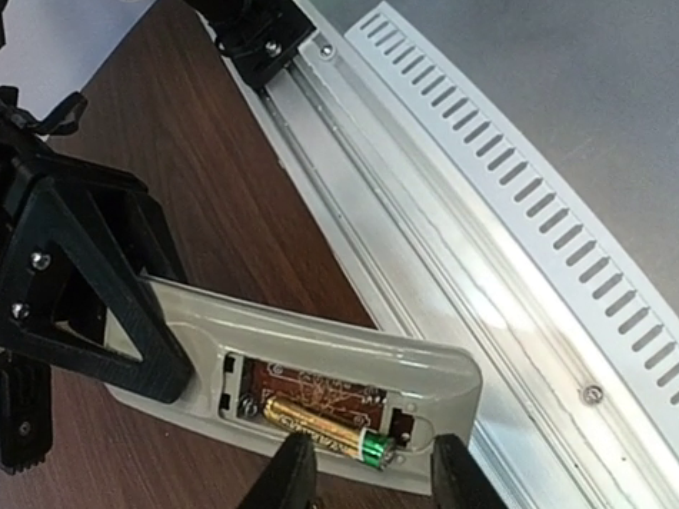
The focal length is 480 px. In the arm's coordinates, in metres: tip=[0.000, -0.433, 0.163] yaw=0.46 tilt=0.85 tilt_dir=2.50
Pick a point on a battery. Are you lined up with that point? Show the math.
Battery: pixel (363, 445)
Going straight down, the gripper lands at: (510, 395)
Error right in the picture ≈ -0.019 m
Error up in the picture ≈ -0.005 m
Picture right, in the arm's axes = (cos(yaw), sin(yaw)) = (cos(0.46), sin(0.46)) = (0.896, 0.444)
Picture up, in the arm's axes = (-sin(yaw), cos(yaw)) = (-0.444, 0.896)
Move = error right × picture right + error up × picture up = -0.019 × (0.896, 0.444) + (-0.005) × (-0.444, 0.896) = (-0.015, -0.013) m
New position = tip + move = (0.000, -0.433) + (-0.015, -0.013) = (-0.015, -0.446) m
Distance to move = √((-0.015)² + (-0.013)²) = 0.01985 m
Lined up (within 0.02 m)? 0.01985 < 0.02, so yes
